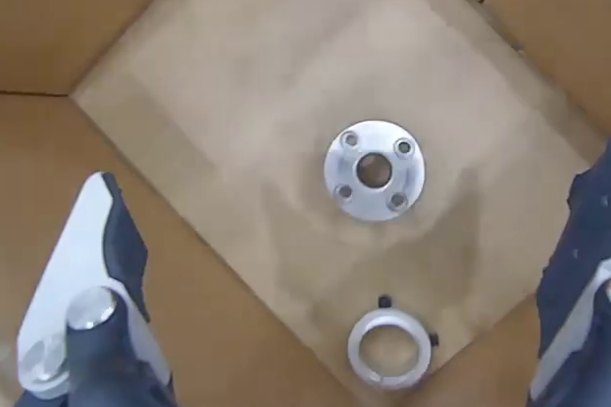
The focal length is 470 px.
Operator: What distance is the round metal flange at pixel (372, 166) from the camera at? Report lengths in mm. Leave out the unit.
Robot: 270
Operator: To pick up the round metal flange at pixel (372, 166), how wide is it across? Report lengths in mm. Leave out the unit.
Robot: 57
